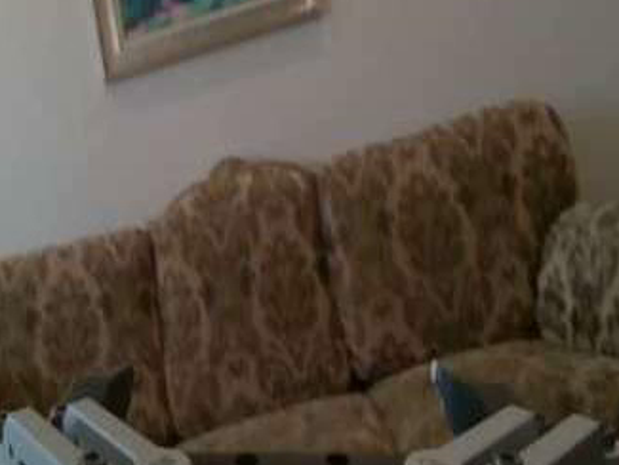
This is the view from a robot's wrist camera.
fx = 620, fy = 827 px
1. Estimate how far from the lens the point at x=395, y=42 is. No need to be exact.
220 centimeters
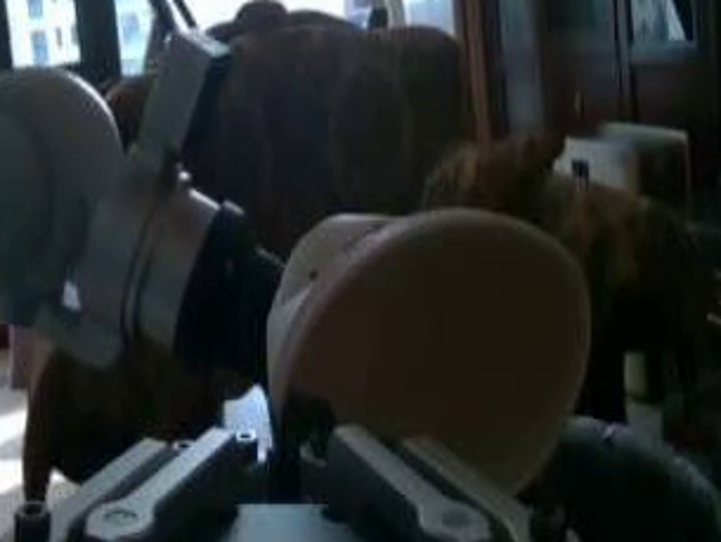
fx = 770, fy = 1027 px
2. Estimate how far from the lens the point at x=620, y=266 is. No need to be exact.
141 centimeters
